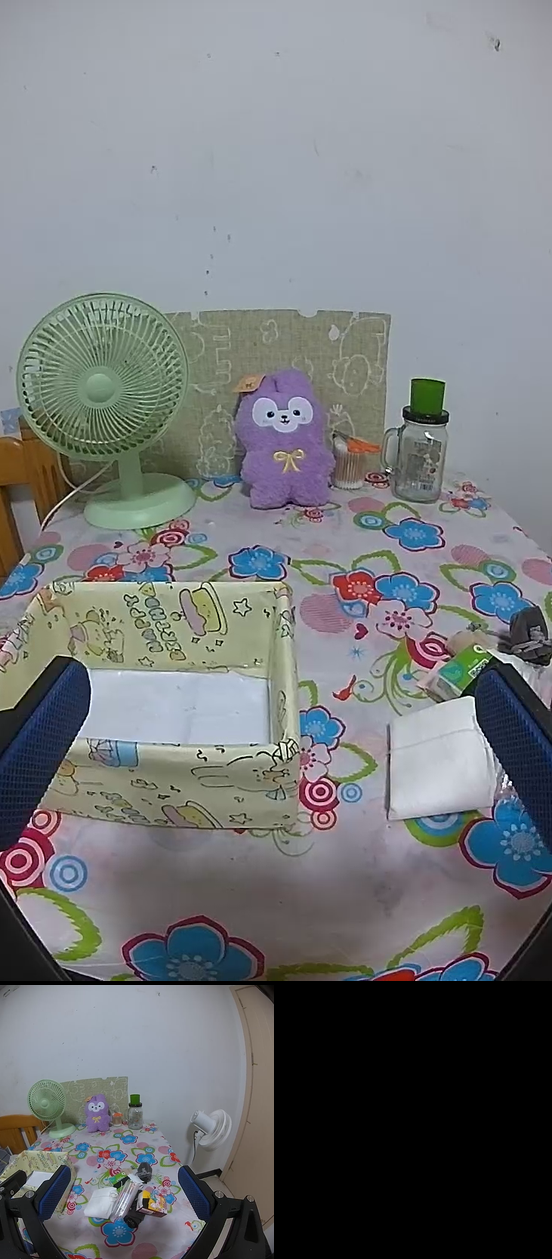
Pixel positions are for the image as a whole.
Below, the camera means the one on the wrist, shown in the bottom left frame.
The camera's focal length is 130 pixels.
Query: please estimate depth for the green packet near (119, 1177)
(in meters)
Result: I'd estimate 0.336 m.
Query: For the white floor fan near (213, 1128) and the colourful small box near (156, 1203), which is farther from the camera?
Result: The white floor fan lies farther out.
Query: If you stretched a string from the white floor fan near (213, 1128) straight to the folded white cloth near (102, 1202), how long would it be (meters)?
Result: Somewhere around 0.750 m.
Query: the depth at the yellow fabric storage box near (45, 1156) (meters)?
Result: The camera is 0.331 m from the yellow fabric storage box near (45, 1156).
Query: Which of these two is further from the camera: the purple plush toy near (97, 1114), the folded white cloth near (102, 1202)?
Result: I'd go with the purple plush toy.
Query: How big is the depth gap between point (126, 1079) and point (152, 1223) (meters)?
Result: 0.522 m farther.
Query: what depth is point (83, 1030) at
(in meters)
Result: 0.593 m or so.
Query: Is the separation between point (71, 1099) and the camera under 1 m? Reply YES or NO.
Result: YES.
